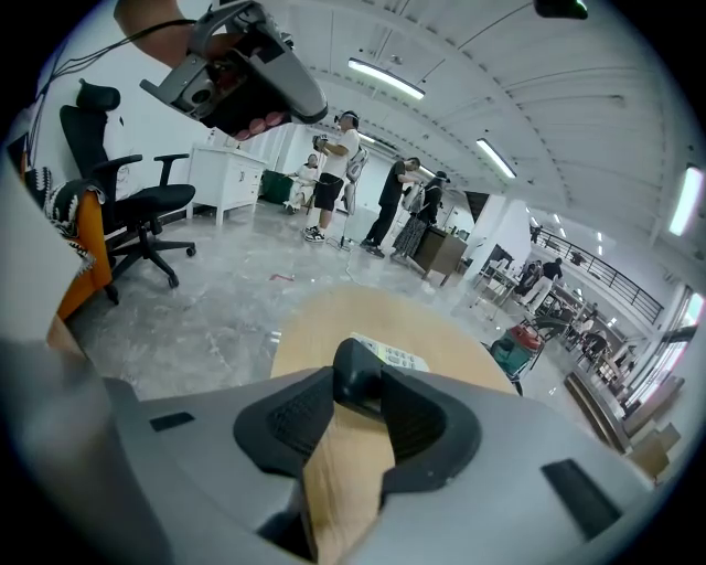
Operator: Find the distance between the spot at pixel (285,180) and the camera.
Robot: The spot at pixel (285,180) sits about 2.99 metres away.
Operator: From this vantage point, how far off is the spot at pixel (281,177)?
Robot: 2.94 metres from the camera.
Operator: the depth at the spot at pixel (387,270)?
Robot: It's 2.10 metres away.
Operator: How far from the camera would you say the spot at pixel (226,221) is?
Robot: Looks like 1.61 metres.
